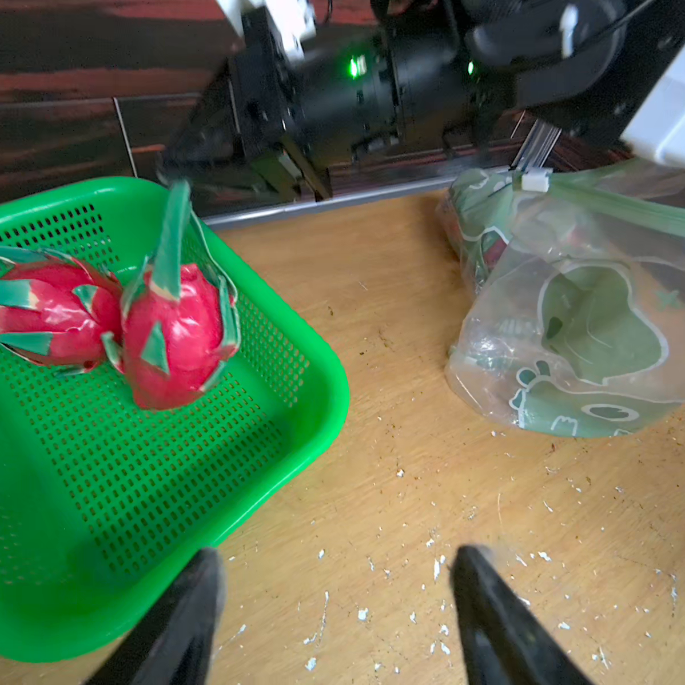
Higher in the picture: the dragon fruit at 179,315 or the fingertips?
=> the dragon fruit at 179,315
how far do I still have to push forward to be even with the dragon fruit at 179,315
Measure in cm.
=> roughly 20.9 cm
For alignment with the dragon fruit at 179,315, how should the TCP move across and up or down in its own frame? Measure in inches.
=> 4.4 in to the left, then 1.0 in down
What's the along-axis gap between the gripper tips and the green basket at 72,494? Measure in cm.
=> roughly 17.2 cm
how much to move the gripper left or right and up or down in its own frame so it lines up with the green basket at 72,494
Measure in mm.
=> 214 mm to the left, then 160 mm down
